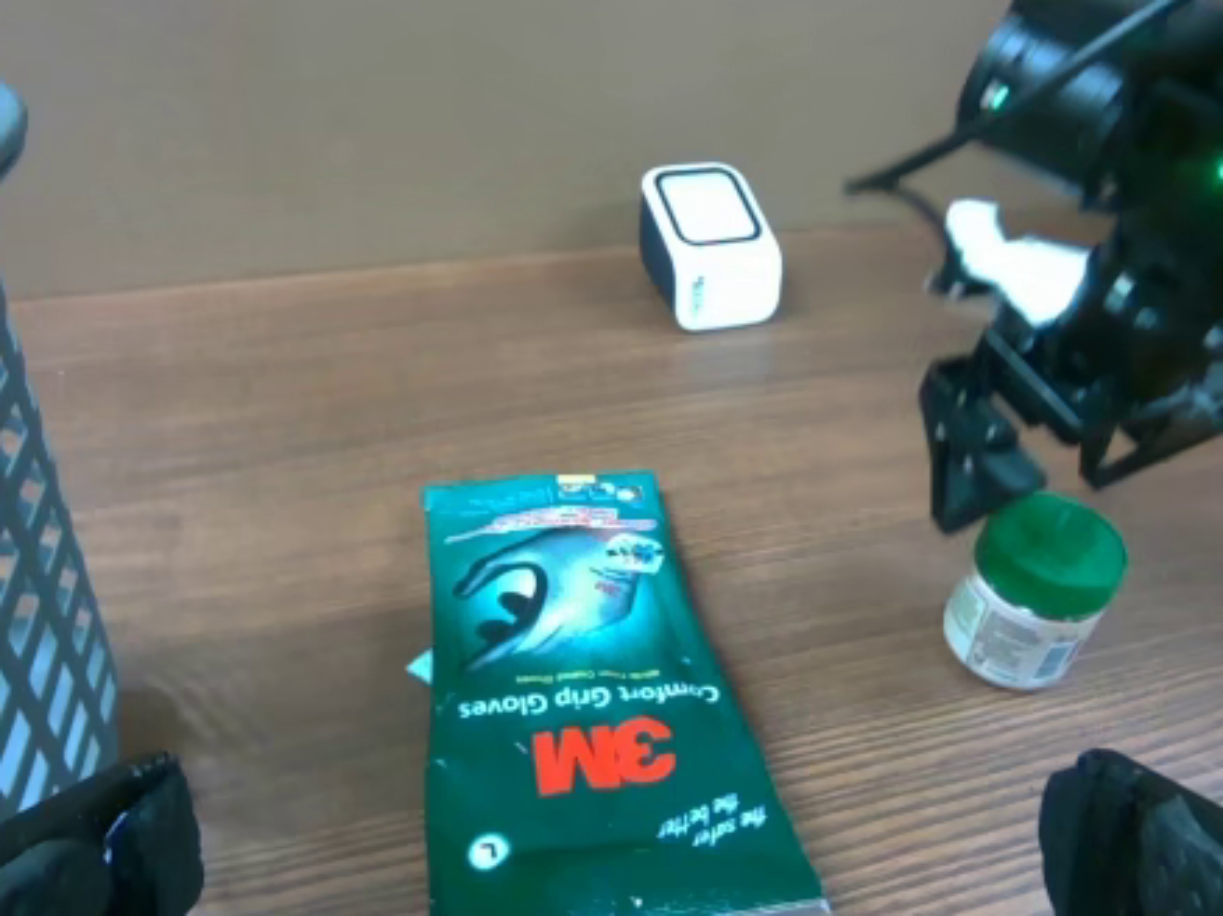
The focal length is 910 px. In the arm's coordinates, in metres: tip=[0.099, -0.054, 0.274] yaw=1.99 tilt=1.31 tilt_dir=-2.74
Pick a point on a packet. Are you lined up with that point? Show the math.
Packet: at (610, 828)
Spot straight below the gripper: below the image
Error right in the image ≈ 0.004 m
Error up in the image ≈ 0.119 m
Image right, in the arm's axes = (cos(yaw), sin(yaw)) = (cos(1.99), sin(1.99)) = (-0.407, 0.913)
Image up, in the arm's axes = (-sin(yaw), cos(yaw)) = (-0.913, -0.407)
Move = error right × image right + error up × image up = 0.004 × (-0.407, 0.913) + 0.119 × (-0.913, -0.407) = (-0.110, -0.045) m
Target = tip + move = (0.099, -0.054) + (-0.110, -0.045) = (-0.011, -0.099) m
Distance to move = √((-0.110)² + (-0.045)²) = 0.119 m
Lined up (within 0.02 m)? 0.119 ≥ 0.02, so no
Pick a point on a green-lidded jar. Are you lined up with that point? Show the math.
Green-lidded jar: at (1051, 554)
Spot straight below the gripper: below the image
Error right in the image ≈ 0.205 m
Error up in the image ≈ 0.244 m
Image right, in the arm's axes = (cos(yaw), sin(yaw)) = (cos(1.99), sin(1.99)) = (-0.407, 0.913)
Image up, in the arm's axes = (-sin(yaw), cos(yaw)) = (-0.913, -0.407)
Move = error right × image right + error up × image up = 0.205 × (-0.407, 0.913) + 0.244 × (-0.913, -0.407) = (-0.306, 0.088) m
Target = tip + move = (0.099, -0.054) + (-0.306, 0.088) = (-0.207, 0.034) m
Distance to move = √((-0.306)² + 0.088²) = 0.318 m
Lined up (within 0.02 m)? 0.318 ≥ 0.02, so no
